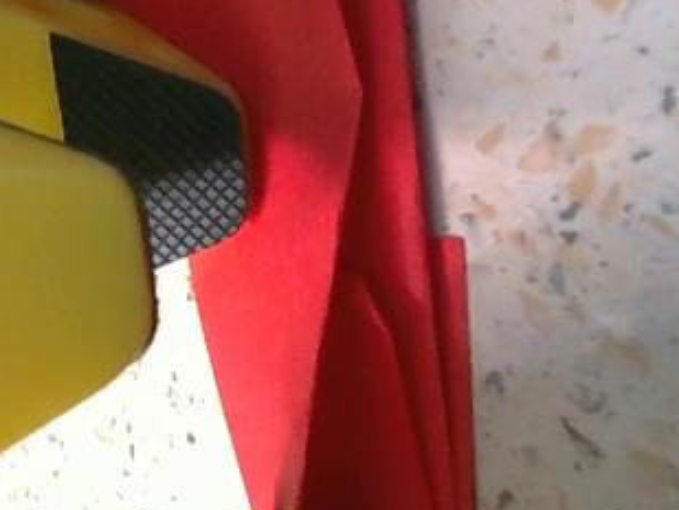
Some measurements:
In this picture, how far from the camera is the paper seen at (275,1)? In m, please. Return JSON.
Answer:
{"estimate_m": 0.08}
How far do you reckon the spot at pixel (365,293) is from the paper seen at (275,1)? In m, please. Return JSON.
Answer:
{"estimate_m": 0.03}
Would you say the spot at pixel (310,238) sits under 0.11 m away from the camera? Return JSON.
Answer:
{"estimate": true}
camera to the spot at pixel (365,293) distance pls
In m, please. Return JSON.
Answer:
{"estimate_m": 0.08}
Could you estimate how far the spot at pixel (216,179) is from the camera? In m, please. Return JSON.
Answer:
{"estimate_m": 0.09}
Which one's nearer, the spot at pixel (412,187) or the spot at pixel (148,14)? Return JSON.
Answer:
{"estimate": "spot at pixel (412,187)"}
Find the distance between the spot at pixel (53,56) and the camera. In m, please. Return JSON.
Answer:
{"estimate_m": 0.09}
